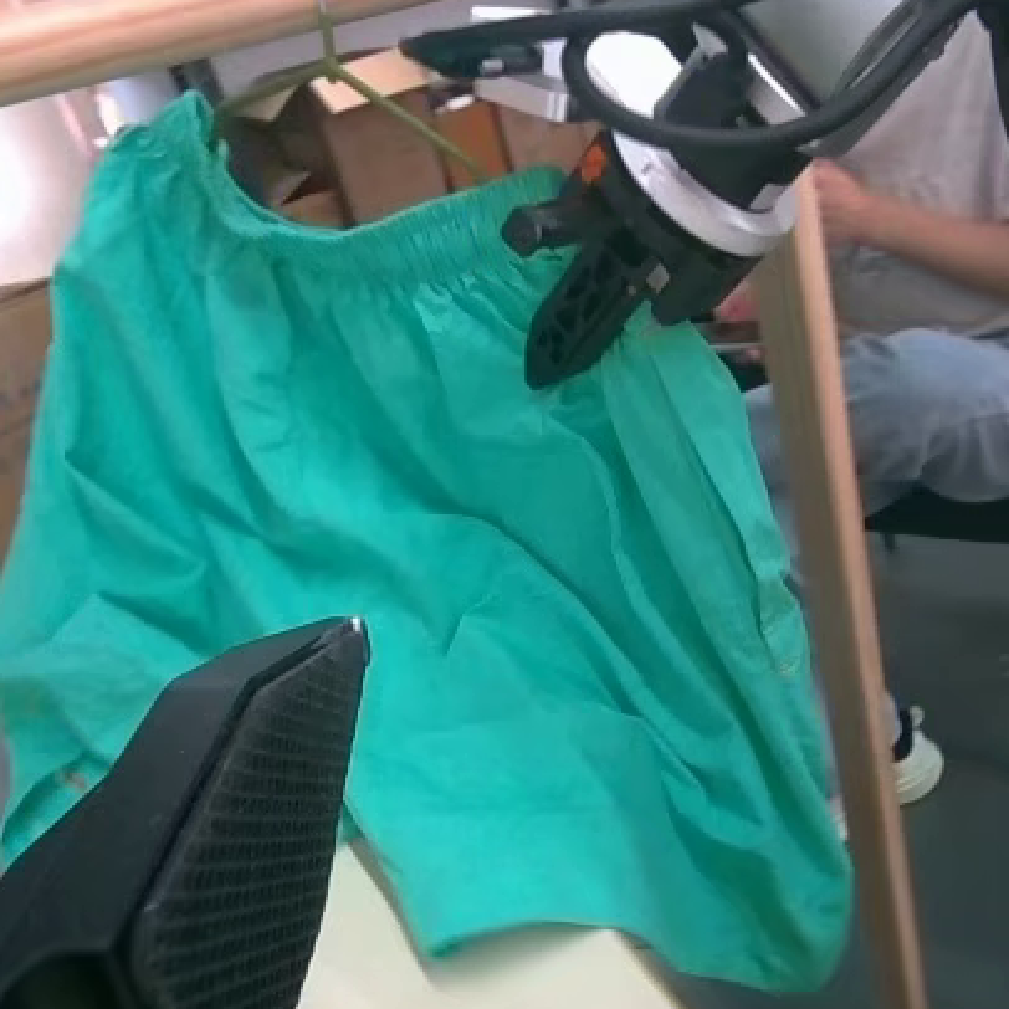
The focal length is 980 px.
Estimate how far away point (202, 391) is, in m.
0.376
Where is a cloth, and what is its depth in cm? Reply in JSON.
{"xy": [292, 431], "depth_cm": 38.4}
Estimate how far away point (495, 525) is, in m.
0.399
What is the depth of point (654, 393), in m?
0.355
